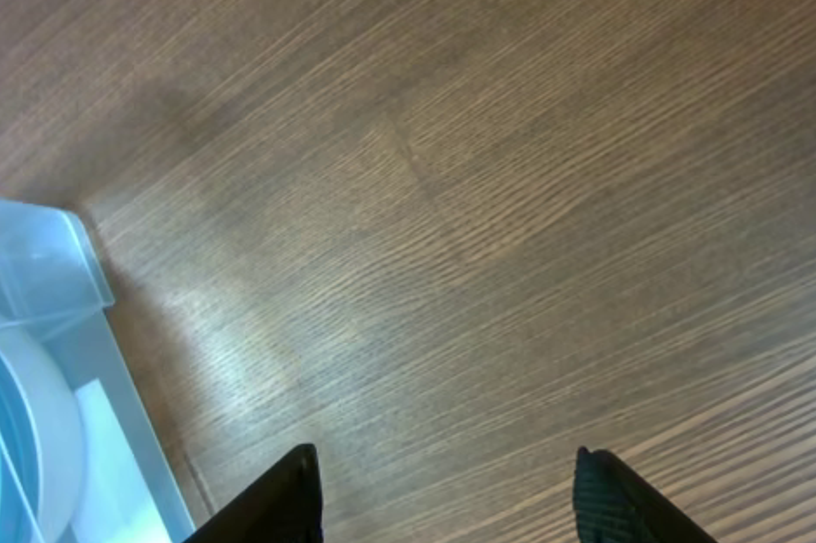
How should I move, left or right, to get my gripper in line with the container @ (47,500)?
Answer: left
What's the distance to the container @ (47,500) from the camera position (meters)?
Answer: 0.304
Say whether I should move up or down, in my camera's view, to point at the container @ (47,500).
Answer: down
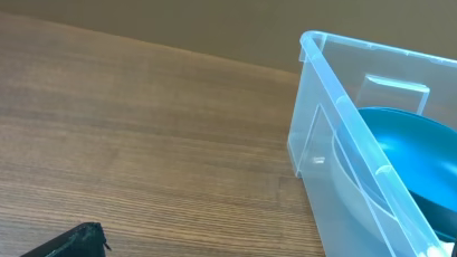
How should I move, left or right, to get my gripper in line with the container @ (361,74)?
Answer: right
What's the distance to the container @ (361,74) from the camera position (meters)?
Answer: 0.429
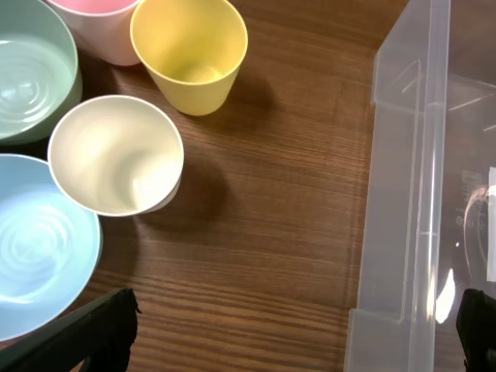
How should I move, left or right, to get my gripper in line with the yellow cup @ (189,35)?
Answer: left
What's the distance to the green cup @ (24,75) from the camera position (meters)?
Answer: 0.273
